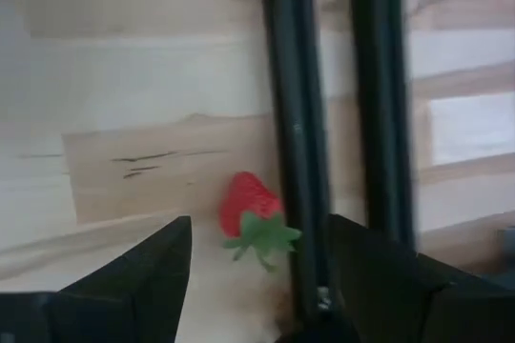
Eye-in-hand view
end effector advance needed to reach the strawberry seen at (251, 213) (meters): 0.034
